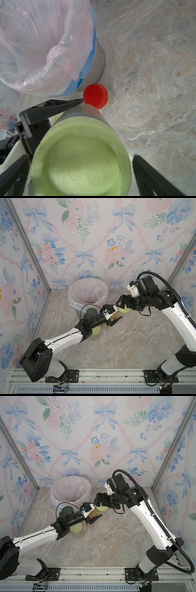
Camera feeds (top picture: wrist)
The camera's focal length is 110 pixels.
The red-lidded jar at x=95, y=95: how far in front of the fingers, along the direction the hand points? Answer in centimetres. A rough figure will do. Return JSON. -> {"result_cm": 22}
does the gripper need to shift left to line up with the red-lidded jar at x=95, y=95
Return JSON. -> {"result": false}
